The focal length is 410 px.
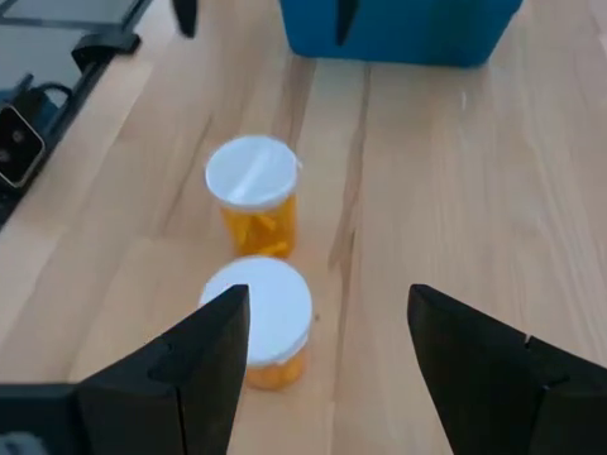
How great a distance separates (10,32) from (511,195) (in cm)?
244.8

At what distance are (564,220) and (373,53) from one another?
0.630 feet

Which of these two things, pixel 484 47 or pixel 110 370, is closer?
pixel 110 370

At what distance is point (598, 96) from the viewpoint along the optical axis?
31.4 cm

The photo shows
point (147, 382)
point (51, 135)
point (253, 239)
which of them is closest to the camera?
point (147, 382)

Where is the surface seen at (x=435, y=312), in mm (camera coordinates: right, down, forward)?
(29, 19, 90)

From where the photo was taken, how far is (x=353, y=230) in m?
0.26

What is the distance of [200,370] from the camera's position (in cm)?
6.5

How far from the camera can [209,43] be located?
1.220 ft

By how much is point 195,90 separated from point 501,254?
0.852ft

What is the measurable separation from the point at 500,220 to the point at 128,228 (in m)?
0.23

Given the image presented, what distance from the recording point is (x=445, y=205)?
264 millimetres

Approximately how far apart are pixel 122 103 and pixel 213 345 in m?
0.32

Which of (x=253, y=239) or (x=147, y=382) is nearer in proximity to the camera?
(x=147, y=382)

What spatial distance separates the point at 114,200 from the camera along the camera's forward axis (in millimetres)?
275

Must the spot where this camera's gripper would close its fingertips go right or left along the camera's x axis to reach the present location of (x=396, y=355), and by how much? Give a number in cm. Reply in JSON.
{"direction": "right", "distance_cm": 4.1}

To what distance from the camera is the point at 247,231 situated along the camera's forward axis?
219 mm

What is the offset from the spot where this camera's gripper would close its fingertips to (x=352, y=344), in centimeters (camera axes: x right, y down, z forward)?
(1.9, 4.2, 10.7)

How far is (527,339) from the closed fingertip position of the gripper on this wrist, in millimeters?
49

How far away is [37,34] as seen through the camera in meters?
1.90

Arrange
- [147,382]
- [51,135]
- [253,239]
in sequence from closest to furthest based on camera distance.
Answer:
[147,382] < [253,239] < [51,135]

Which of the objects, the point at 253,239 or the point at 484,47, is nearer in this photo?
the point at 253,239

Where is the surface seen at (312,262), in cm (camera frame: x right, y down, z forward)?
(0.5, 2.1, 24.4)

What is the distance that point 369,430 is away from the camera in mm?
194

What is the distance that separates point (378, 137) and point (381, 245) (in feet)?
0.30

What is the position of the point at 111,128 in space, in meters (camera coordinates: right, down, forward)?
(-0.150, -0.078, 0.315)

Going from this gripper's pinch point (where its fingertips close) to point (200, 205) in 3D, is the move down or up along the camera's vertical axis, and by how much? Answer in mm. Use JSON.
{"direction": "up", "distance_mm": 34}
